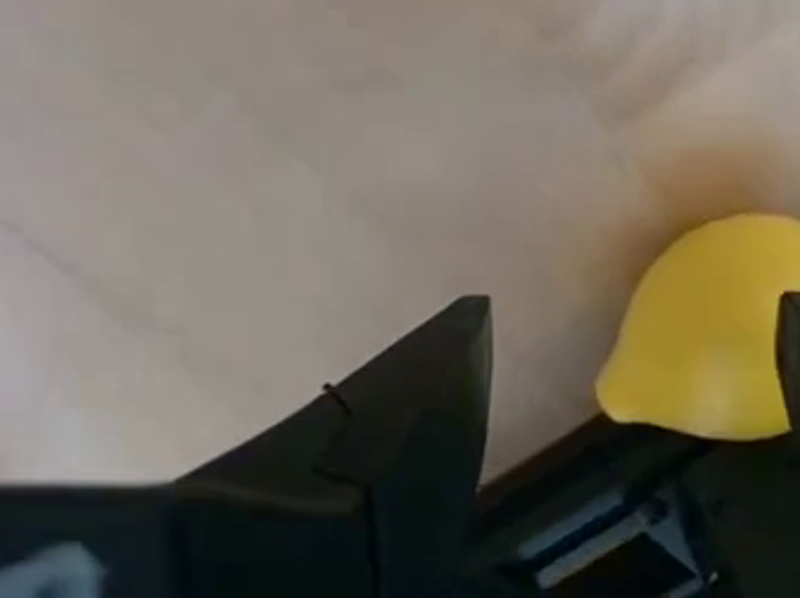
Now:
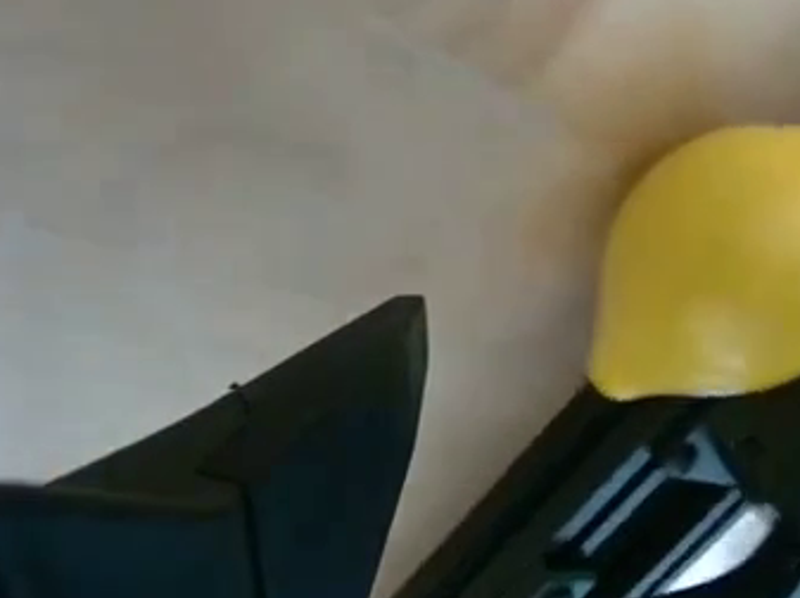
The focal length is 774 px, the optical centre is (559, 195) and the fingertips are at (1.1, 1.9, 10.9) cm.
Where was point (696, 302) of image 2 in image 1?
[702, 351]
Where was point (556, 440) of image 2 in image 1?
[553, 457]
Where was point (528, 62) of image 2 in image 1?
[625, 112]
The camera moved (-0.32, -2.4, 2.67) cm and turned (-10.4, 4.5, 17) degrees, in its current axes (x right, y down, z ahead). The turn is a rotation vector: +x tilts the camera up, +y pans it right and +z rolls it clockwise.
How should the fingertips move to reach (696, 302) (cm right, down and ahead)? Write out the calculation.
Same point in image 1: (702, 351)
Lens distortion: small
With the camera's turn undone = (702, 351) rotated by (10.4, -4.5, -17) degrees = (657, 171)
Disparity in y = 171 − 302 = -131 px
Pixels from centre = 171 − 195 = -24 px
Depth = (focal length × move down − pixels from centre × move ahead) ÷ disparity = (774 × (-2.4) − (-24) × 2.67) ÷ (-131) = (-1857.6 − (-64.08)) ÷ (-131) = -1793.52 ÷ (-131) = 13.7 cm
Right of the camera = (x − centre x) × depth ÷ focal length = (696 − 559) × 13.7 ÷ 774 = 2.4 cm
Down from the camera = (y − centre y) × depth ÷ focal length = (302 − 195) × 13.7 ÷ 774 = 1.9 cm
From the fingertips = (right, down, depth) − fingertips = (2.4, 1.9, 13.7) − (1.1, 1.9, 10.9) = (1.3, 0.0, 2.8) cm
Between the fingers? no
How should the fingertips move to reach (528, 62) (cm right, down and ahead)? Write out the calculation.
Same point in image 1: (625, 112)
Lens distortion: small
With the camera's turn undone = (625, 112) rotated by (10.4, -4.5, -17) degrees = (517, -40)
Disparity in y = -40 − 62 = -102 px
Pixels from centre = -40 − 195 = -235 px
Depth = (focal length × move down − pixels from centre × move ahead) ÷ disparity = (774 × (-2.4) − (-235) × 2.67) ÷ (-102) = (-1857.6 − (-627.45)) ÷ (-102) = -1230.15 ÷ (-102) = 12.1 cm
Right of the camera = (x − centre x) × depth ÷ focal length = (528 − 559) × 12.1 ÷ 774 = -0.5 cm
Down from the camera = (y − centre y) × depth ÷ focal length = (62 − 195) × 12.1 ÷ 774 = -2.1 cm
From the fingertips = (right, down, depth) − fingertips = (-0.5, -2.1, 12.1) − (1.1, 1.9, 10.9) = (-1.6, -4.0, 1.2) cm
Between the fingers? no
